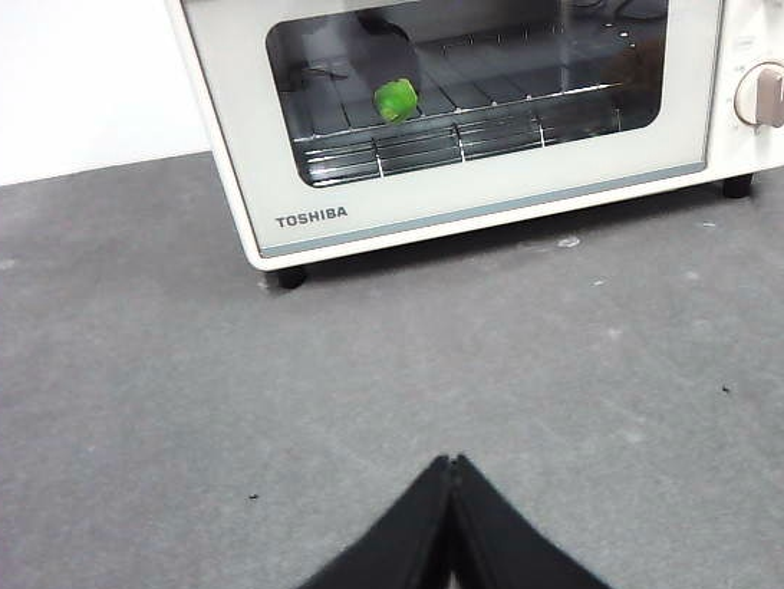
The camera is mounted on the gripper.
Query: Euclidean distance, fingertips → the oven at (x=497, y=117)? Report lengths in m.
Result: 0.31 m
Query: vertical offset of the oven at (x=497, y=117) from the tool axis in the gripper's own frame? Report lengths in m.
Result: 0.06 m up
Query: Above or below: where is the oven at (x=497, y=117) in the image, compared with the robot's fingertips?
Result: above
